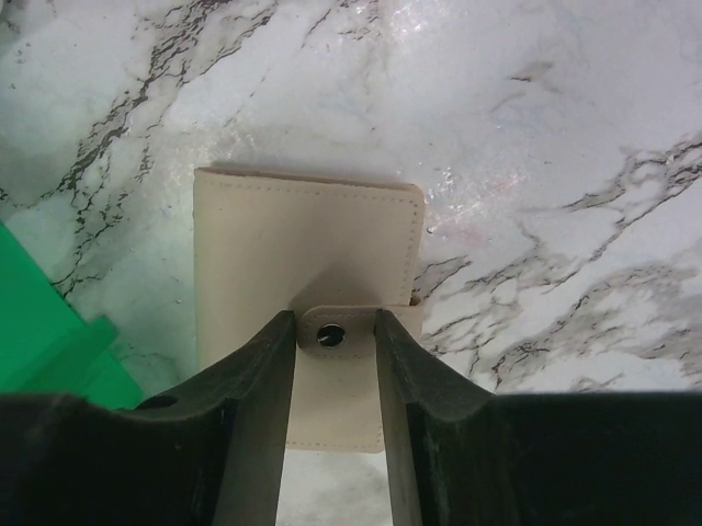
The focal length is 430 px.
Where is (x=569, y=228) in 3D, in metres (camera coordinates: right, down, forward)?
(0.081, -0.014, 0.160)

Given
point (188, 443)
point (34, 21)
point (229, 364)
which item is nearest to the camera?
point (188, 443)

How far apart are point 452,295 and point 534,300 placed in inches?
1.31

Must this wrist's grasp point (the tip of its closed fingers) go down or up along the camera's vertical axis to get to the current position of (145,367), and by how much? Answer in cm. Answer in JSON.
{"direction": "down", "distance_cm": 2.2}

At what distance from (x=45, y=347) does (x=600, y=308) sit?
0.201m

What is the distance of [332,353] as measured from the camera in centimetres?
15.5

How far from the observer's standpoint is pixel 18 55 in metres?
0.135

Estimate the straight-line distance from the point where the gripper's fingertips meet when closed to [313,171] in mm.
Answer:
53

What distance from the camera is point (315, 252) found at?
0.145 metres

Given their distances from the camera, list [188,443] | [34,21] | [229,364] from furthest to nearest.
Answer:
[34,21], [229,364], [188,443]

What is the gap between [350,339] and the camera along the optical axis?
15.3cm

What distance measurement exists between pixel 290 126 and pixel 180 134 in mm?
37

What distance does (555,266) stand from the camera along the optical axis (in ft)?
0.541

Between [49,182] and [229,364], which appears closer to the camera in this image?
[229,364]

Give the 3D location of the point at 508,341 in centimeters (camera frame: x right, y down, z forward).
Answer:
(6.3, 3.1, 17.5)

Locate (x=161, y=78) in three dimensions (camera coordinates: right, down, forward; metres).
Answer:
(-0.062, -0.061, 0.139)

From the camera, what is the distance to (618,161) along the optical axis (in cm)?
15.2

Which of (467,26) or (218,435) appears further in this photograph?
(467,26)

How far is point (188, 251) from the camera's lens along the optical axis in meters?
0.159

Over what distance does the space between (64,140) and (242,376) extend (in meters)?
0.114

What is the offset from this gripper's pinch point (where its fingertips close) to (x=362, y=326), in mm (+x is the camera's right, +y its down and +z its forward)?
(9, 2, 2)

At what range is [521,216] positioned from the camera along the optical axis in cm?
15.8

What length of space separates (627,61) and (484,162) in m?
0.056

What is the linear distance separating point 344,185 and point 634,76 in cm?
10.4

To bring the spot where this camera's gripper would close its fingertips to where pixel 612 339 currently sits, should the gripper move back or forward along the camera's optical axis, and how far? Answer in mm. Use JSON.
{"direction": "forward", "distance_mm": 28}

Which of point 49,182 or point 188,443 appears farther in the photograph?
point 49,182

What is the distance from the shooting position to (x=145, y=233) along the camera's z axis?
156 mm
